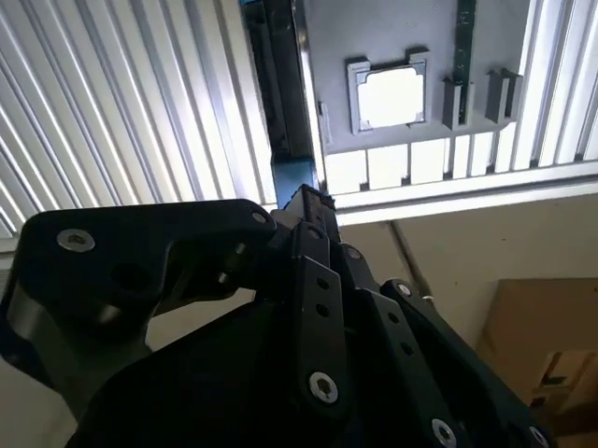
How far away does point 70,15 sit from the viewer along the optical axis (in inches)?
10.82

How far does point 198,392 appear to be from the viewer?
6.3 cm

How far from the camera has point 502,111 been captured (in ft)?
0.931

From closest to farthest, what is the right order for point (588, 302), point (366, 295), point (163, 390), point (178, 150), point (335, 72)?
point (163, 390), point (366, 295), point (335, 72), point (178, 150), point (588, 302)

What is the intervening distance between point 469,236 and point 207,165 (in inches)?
39.73

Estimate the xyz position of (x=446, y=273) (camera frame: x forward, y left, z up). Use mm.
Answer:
(1220, -492, -172)

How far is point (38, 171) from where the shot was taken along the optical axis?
34.6cm

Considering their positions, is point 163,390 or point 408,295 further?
point 408,295

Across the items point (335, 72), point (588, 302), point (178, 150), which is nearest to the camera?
point (335, 72)

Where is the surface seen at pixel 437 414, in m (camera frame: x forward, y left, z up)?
(0.069, -0.026, -0.036)

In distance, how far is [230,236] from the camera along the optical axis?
0.331 feet

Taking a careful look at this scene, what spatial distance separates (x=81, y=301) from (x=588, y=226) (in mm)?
1394

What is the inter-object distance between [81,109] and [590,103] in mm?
432

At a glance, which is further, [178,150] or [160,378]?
[178,150]

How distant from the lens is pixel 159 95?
307 mm

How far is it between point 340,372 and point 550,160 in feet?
1.174

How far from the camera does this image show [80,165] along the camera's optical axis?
343 mm

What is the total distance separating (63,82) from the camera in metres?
0.302

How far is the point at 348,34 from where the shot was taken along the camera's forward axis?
27.5cm

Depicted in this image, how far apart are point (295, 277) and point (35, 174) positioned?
361 mm

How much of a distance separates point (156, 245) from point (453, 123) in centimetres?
27.1

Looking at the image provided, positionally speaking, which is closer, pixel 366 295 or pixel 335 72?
pixel 366 295

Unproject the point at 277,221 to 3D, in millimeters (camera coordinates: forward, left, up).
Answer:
(129, 7, 0)
